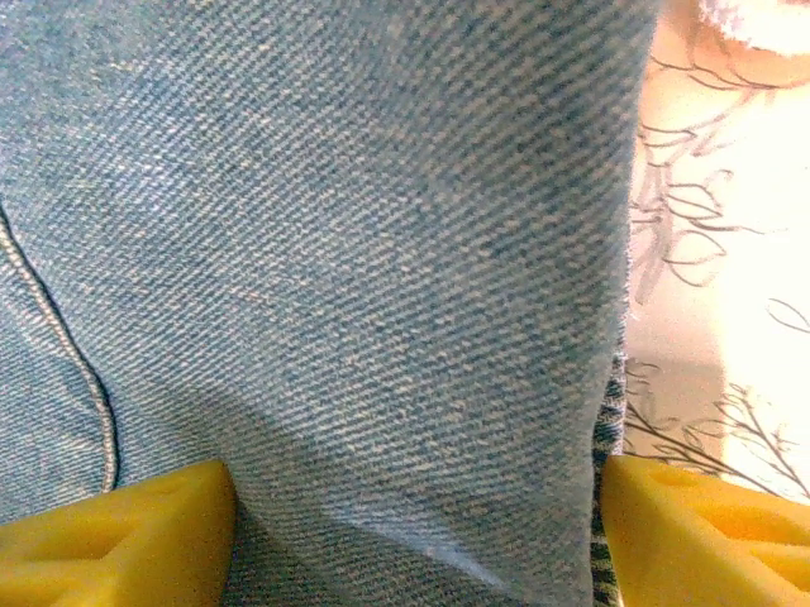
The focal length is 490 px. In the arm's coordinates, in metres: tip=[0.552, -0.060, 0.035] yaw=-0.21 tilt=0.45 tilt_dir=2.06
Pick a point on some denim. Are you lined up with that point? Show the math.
Denim: at (328, 253)
Going straight down, the gripper lands at: (418, 484)
Error right in the image ≈ -0.008 m
Error up in the image ≈ 0.044 m
Image right, in the arm's axes = (cos(yaw), sin(yaw)) = (cos(-0.21), sin(-0.21)) = (0.978, -0.208)
Image up, in the arm's axes = (-sin(yaw), cos(yaw)) = (0.208, 0.978)
Move = error right × image right + error up × image up = -0.008 × (0.978, -0.208) + 0.044 × (0.208, 0.978) = (0.001, 0.045) m
Target = tip + move = (0.552, -0.060) + (0.001, 0.045) = (0.553, -0.015) m
Distance to move = √(0.001² + 0.045²) = 0.045 m
Lined up (within 0.02 m)? 0.045 ≥ 0.02, so no
